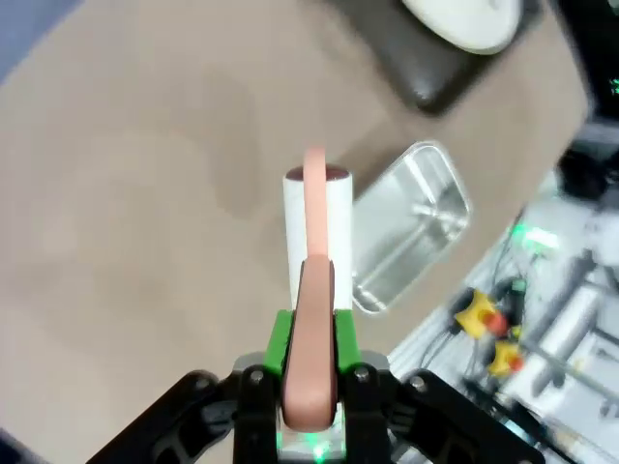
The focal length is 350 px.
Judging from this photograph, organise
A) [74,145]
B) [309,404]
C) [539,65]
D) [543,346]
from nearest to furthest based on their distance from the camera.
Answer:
[309,404] → [74,145] → [539,65] → [543,346]

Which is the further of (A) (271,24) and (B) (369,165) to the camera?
(B) (369,165)

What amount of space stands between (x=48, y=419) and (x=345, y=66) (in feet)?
1.928

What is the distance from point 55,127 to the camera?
0.906 feet

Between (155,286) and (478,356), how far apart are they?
790 mm

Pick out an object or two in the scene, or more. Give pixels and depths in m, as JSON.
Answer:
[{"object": "steel pan", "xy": [406, 227], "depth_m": 0.441}, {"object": "beige table", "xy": [127, 193], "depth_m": 0.320}, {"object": "white lint roller", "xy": [339, 224], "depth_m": 0.213}]

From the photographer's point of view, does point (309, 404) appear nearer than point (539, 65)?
Yes

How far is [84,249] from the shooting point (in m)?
0.315

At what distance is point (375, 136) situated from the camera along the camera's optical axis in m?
0.398

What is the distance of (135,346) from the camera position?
1.171ft

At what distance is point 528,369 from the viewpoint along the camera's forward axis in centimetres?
86.0

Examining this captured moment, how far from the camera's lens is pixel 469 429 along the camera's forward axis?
0.276 feet

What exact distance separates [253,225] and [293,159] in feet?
0.271

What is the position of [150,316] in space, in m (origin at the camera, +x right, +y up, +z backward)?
(-0.175, -0.088, -0.356)

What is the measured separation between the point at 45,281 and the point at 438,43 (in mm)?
557

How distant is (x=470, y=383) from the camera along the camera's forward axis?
0.703 metres

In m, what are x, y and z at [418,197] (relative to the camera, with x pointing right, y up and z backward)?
(0.142, 0.051, -0.436)

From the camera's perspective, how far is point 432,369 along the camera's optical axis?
74.0cm
